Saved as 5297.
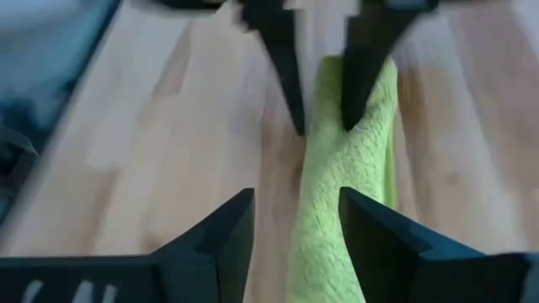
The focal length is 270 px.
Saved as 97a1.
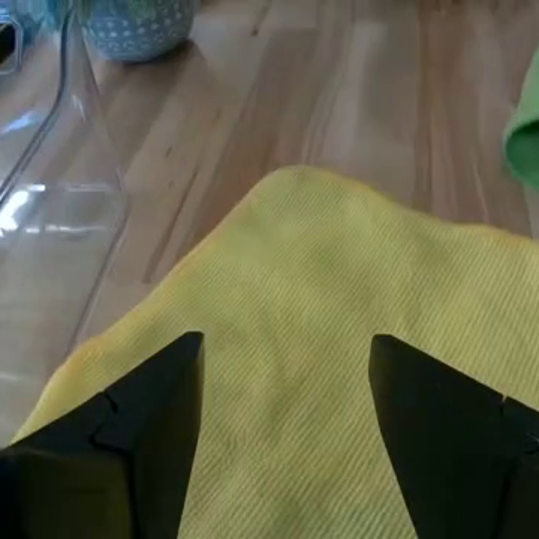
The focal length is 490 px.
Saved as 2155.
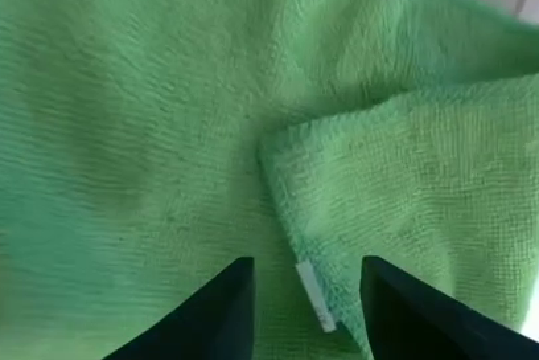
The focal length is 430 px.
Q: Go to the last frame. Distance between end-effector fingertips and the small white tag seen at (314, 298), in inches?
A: 1.3
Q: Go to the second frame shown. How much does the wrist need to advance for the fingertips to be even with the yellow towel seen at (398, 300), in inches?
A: 3.5
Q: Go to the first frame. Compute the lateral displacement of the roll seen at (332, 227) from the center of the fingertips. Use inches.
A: right 0.9
